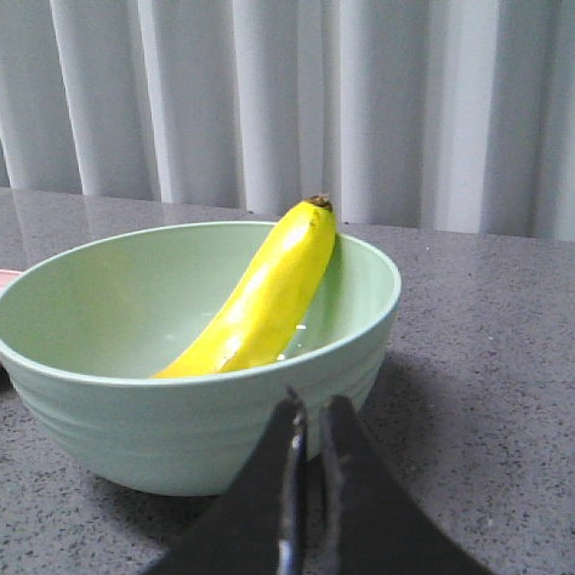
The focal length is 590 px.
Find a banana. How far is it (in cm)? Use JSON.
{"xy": [252, 328], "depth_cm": 32.7}
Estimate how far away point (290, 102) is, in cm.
72.1
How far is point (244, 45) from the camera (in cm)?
69.7
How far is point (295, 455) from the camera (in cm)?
9.0
